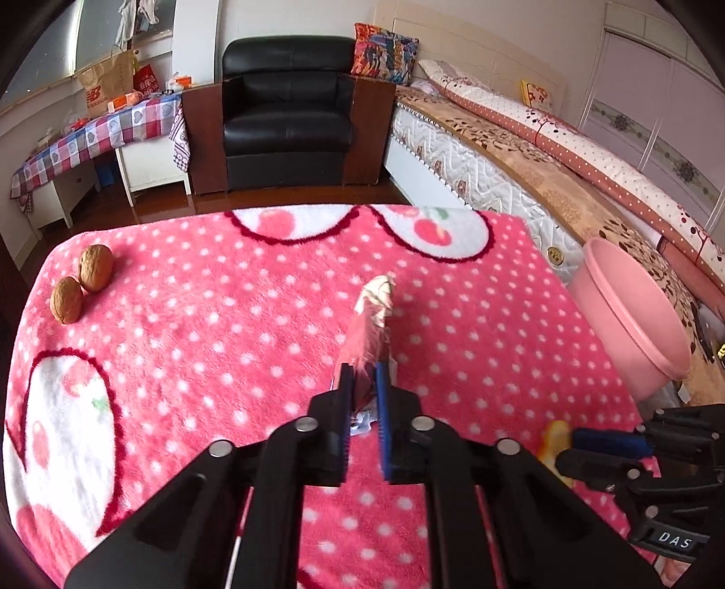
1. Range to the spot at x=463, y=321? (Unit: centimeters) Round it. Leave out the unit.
19
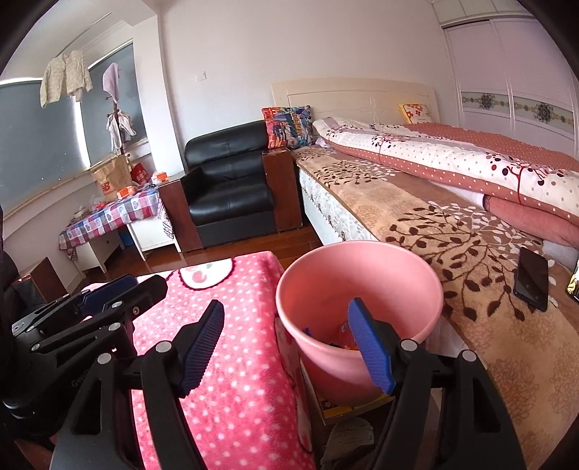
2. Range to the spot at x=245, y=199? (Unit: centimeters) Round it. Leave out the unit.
139
